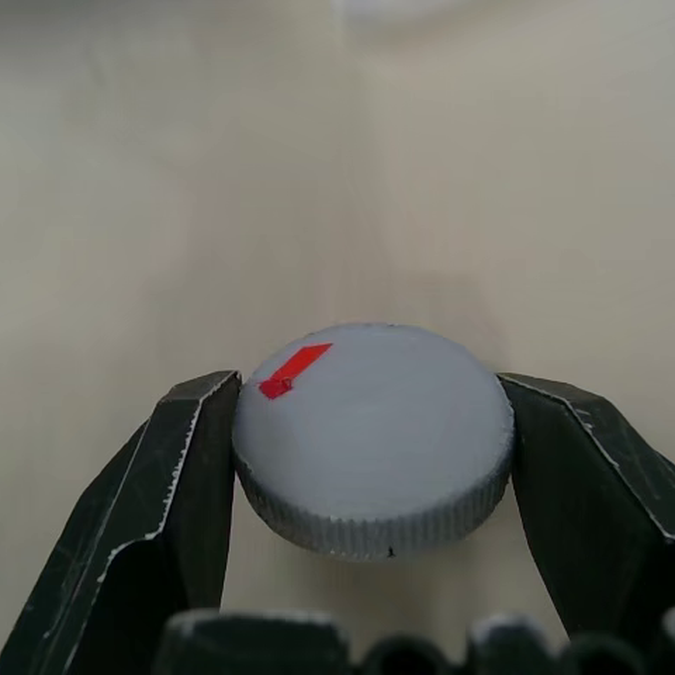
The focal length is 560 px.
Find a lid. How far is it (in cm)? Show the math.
Location: (371, 438)
Edges: (234, 442), (512, 442)
Size in the image = 512 − 234 = 278 px
Physical size ≈ 4.3 cm
Distance = focal length × physical size / size in the image = 560 × 4.3 / 278 = 8.7 cm
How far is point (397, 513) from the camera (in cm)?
7.5
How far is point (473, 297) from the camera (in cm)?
12.7
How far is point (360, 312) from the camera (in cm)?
12.6
